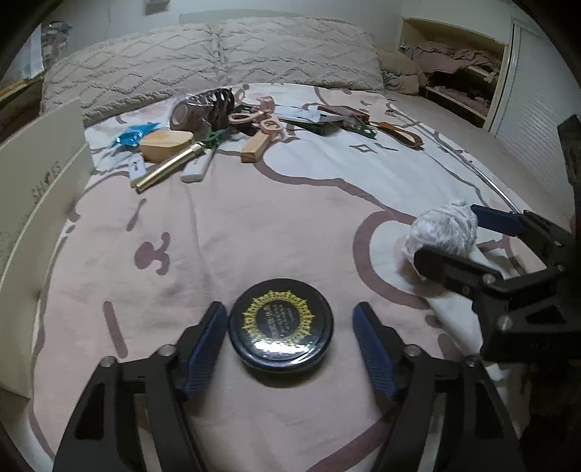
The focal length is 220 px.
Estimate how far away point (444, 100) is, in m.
0.873
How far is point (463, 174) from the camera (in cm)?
25.9
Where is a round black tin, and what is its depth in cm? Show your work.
Position in the image: (281, 321)
Opposite edges: (228, 326), (333, 326)
Apparent span = 333 − 228 = 105 px
Real span ≈ 4.5 cm
Distance = focal length × real span ÷ apparent span = 220 × 4.5 ÷ 105 = 9.4 cm
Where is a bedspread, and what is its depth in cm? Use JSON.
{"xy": [323, 214], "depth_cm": 16.1}
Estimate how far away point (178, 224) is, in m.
0.147
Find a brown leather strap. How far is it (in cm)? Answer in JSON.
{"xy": [392, 130], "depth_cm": 31.0}
